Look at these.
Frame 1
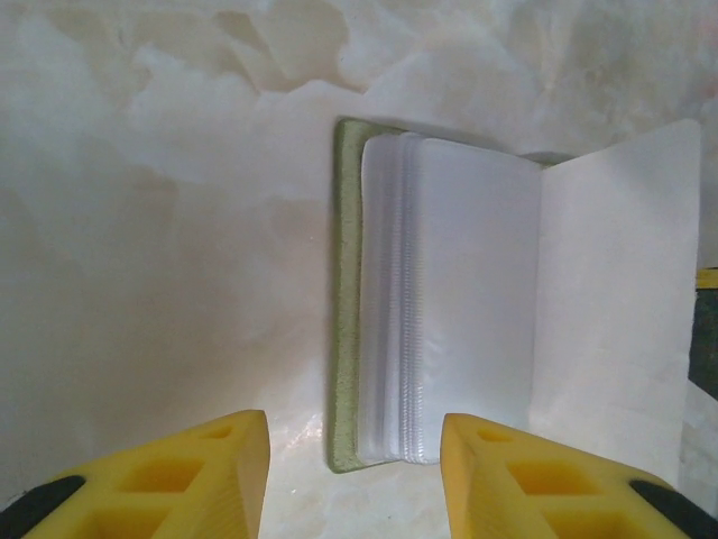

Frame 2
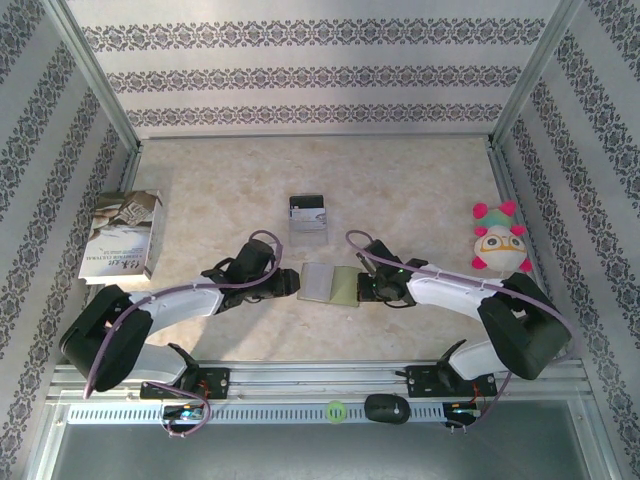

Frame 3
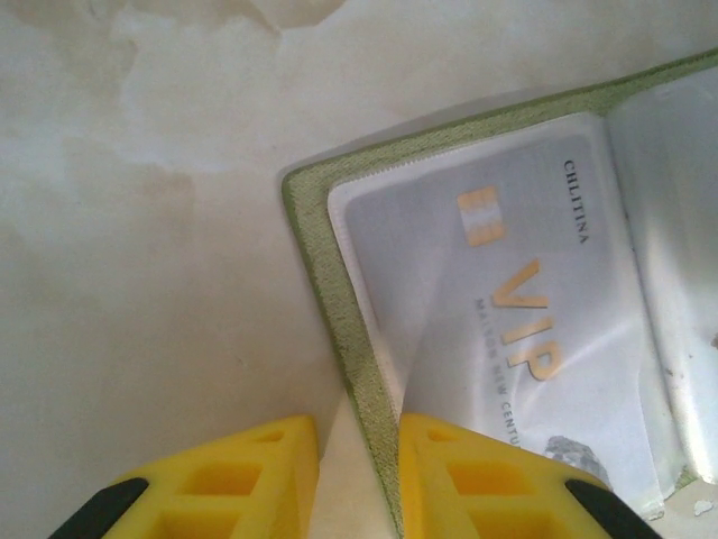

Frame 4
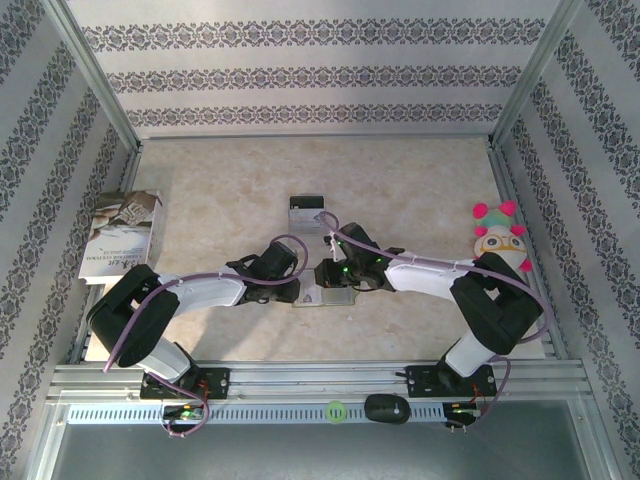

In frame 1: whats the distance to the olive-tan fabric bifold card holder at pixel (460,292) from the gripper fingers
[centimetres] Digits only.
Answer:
6.6
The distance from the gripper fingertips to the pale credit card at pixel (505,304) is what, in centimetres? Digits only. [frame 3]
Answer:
4.4
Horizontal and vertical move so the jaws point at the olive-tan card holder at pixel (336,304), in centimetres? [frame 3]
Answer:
left 0.4 and up 2.6
